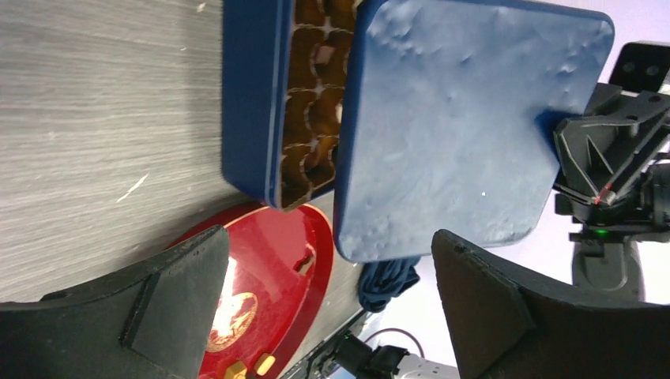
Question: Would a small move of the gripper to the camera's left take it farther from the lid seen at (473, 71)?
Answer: yes

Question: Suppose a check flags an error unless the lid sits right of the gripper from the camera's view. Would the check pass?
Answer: yes

